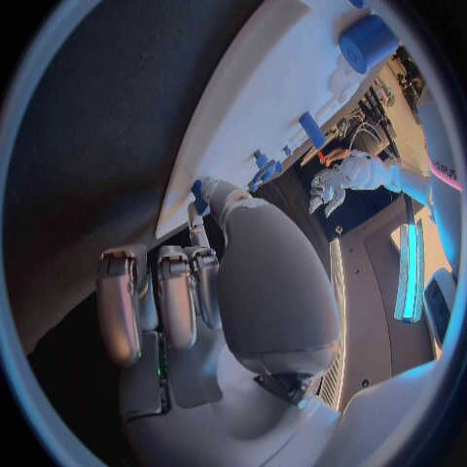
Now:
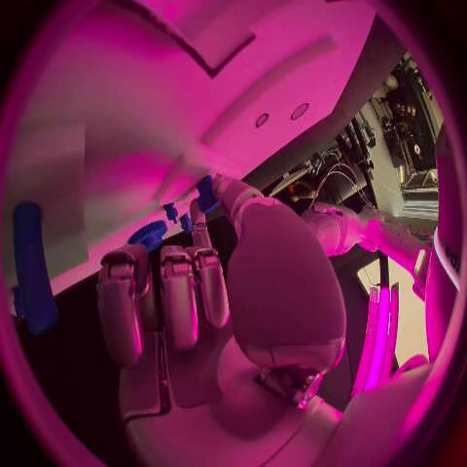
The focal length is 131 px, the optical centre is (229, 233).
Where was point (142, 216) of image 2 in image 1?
[277, 150]
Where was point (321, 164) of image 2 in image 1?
[347, 127]
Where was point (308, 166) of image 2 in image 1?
[335, 131]
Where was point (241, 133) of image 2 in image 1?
[325, 112]
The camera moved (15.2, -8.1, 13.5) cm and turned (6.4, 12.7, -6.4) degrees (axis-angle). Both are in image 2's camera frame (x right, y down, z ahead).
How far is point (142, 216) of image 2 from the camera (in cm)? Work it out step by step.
Match in image 1: (277, 150)
Lens distortion: too large to triangulate
Depth ≈ 12.9 cm
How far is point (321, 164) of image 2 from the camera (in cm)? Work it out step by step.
Match in image 1: (347, 127)
Lens distortion: too large to triangulate
Depth ≈ 99.5 cm
